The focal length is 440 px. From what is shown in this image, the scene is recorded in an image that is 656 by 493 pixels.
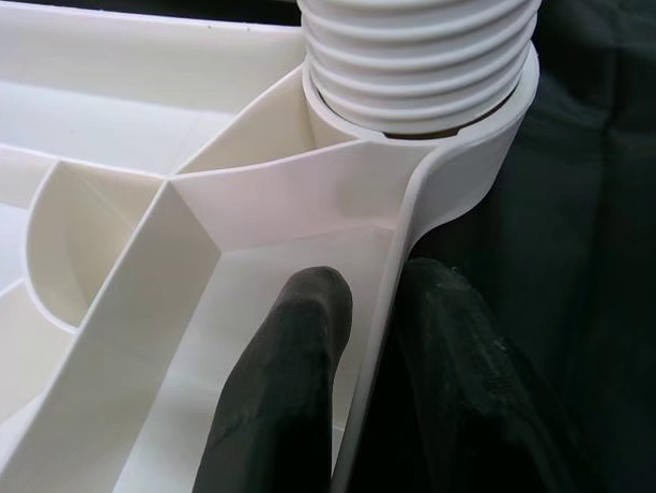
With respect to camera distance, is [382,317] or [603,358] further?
[603,358]

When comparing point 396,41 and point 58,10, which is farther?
point 58,10

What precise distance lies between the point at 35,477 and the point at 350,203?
101 millimetres

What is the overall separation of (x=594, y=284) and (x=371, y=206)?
6.6cm

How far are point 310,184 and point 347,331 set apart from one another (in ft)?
0.184

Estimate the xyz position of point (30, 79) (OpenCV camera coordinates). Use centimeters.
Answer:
(-14.6, -8.1, 21.2)

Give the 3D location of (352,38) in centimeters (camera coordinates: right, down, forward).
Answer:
(0.5, -4.3, 8.9)

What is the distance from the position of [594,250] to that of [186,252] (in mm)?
123

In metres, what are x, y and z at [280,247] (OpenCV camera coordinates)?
(-0.015, 0.000, 0.143)

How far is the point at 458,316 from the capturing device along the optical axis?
2.70 inches

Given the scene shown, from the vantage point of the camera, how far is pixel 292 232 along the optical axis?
0.140 metres

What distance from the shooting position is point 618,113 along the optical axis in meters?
0.151

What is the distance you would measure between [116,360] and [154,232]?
3.6 centimetres

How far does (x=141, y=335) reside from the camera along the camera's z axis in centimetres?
12.3

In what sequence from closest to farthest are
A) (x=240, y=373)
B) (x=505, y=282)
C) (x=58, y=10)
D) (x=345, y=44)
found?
(x=240, y=373)
(x=345, y=44)
(x=505, y=282)
(x=58, y=10)

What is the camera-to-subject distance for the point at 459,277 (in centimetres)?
8.4

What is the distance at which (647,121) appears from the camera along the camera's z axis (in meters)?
0.147

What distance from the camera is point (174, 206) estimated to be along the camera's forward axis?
0.128 m

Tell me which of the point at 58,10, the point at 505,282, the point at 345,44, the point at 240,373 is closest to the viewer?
the point at 240,373

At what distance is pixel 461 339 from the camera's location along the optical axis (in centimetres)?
6.4

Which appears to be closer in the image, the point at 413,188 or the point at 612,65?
the point at 413,188

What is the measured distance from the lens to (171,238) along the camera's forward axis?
0.426 feet
